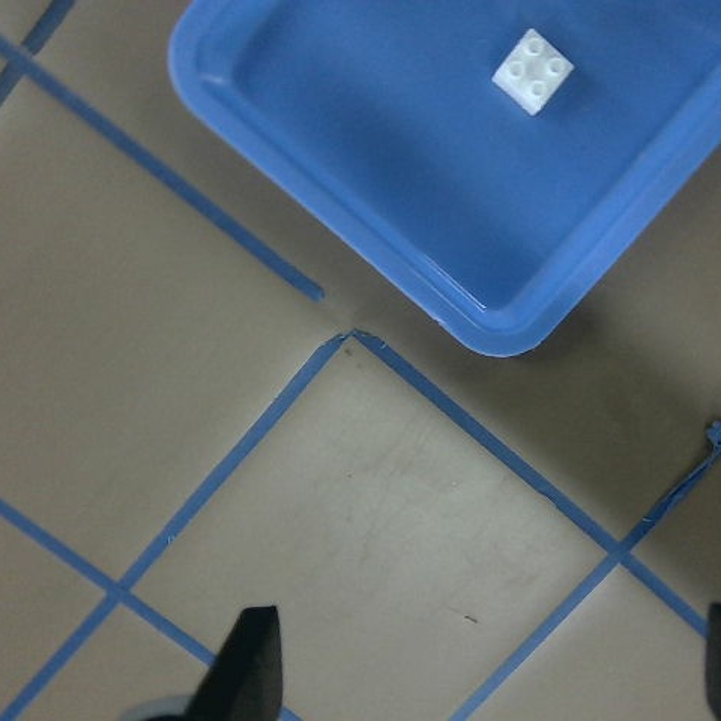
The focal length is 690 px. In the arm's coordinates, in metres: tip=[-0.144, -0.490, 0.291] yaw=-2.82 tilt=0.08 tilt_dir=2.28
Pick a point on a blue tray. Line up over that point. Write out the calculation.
Blue tray: at (490, 209)
Going straight down, the gripper lands at: (448, 370)
Gap right in the image ≈ 0.027 m
Gap up in the image ≈ 0.103 m
Image right, in the arm's axes = (cos(yaw), sin(yaw)) = (cos(-2.82), sin(-2.82)) = (-0.949, -0.316)
Image up, in the arm's axes = (-sin(yaw), cos(yaw)) = (0.316, -0.949)
Move = gap right × image right + gap up × image up = 0.027 × (-0.949, -0.316) + 0.103 × (0.316, -0.949) = (0.007, -0.106) m
Goal = tip + move = (-0.144, -0.490) + (0.007, -0.106) = (-0.137, -0.596) m
Length of the move = √(0.007² + (-0.106)²) = 0.106 m
Lined up before the move (within 0.02 m)? 0.106 ≥ 0.02, so no
